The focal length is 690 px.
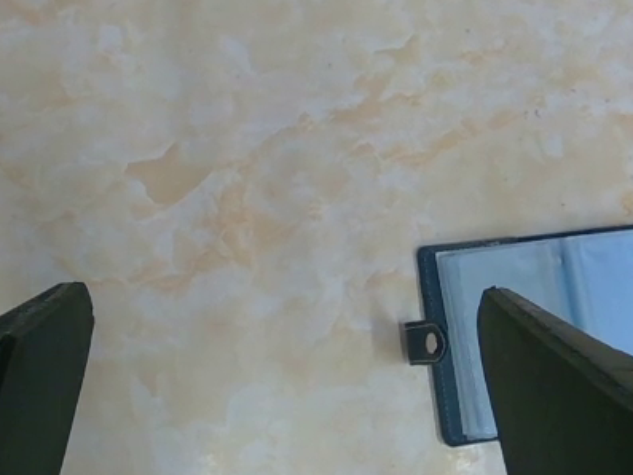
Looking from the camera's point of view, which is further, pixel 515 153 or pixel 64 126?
pixel 515 153

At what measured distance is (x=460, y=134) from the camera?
1.271 feet

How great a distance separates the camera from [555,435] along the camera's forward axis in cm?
10.9

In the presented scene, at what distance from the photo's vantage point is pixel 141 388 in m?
0.336

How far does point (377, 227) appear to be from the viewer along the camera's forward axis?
0.371 metres

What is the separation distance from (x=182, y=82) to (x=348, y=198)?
0.107 m

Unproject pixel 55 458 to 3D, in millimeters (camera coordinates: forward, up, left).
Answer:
(128, -42, 49)

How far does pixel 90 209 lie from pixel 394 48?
188 millimetres

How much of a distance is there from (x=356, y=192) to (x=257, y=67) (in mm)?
86

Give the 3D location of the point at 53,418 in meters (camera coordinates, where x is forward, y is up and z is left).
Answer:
(0.125, -0.033, 0.049)

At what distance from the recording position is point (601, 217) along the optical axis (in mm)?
398

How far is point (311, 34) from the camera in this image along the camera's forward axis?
0.378 meters

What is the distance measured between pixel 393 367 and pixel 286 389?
0.057 m

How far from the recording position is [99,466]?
1.074ft

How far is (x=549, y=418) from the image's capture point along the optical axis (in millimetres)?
111

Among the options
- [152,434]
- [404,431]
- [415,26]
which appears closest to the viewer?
[152,434]

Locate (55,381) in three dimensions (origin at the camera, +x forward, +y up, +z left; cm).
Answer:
(12.6, -2.7, 4.9)

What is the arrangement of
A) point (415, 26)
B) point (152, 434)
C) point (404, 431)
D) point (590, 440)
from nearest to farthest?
point (590, 440) → point (152, 434) → point (404, 431) → point (415, 26)

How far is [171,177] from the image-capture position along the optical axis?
0.352 meters

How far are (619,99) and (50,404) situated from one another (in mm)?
382

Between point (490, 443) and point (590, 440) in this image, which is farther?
point (490, 443)

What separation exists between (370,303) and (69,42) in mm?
209
